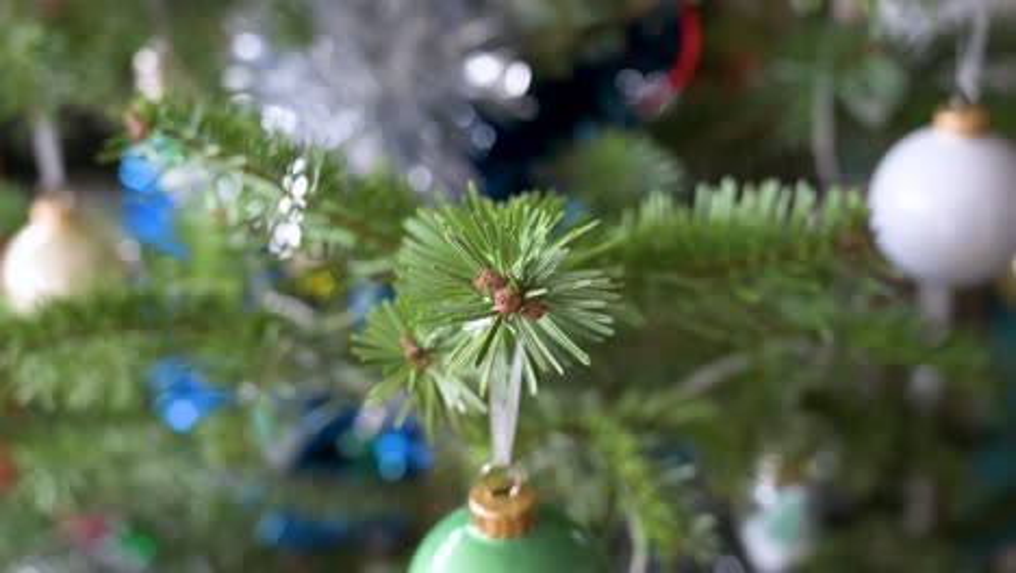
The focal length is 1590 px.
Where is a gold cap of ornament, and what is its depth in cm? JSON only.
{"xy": [502, 506], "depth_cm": 36.5}
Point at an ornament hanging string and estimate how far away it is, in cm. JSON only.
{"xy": [506, 411], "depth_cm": 37.4}
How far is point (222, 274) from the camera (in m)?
0.54
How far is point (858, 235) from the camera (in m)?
0.42
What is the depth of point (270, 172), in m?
0.39
